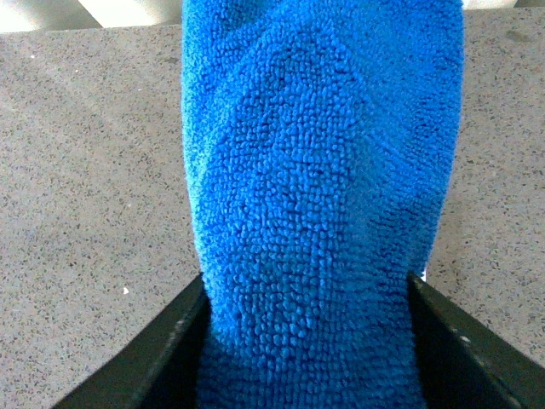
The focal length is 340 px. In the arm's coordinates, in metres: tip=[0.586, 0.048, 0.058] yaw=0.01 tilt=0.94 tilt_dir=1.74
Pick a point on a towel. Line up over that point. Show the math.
Towel: at (315, 170)
Spot straight below the gripper: (302, 281)
Offset right in the image ≈ 0.008 m
Offset up in the image ≈ 0.017 m
Image right, in the arm's axes = (cos(yaw), sin(yaw)) = (cos(0.01), sin(0.01)) = (1.000, 0.010)
Image up, in the arm's axes = (-sin(yaw), cos(yaw)) = (-0.010, 1.000)
Move = offset right × image right + offset up × image up = 0.008 × (1.000, 0.010) + 0.017 × (-0.010, 1.000) = (0.008, 0.017) m
Target = tip + move = (0.586, 0.048) + (0.008, 0.017) = (0.594, 0.065) m
Distance to move = √(0.008² + 0.017²) = 0.019 m
Already lined up (within 0.02 m)? 0.019 < 0.02, so yes
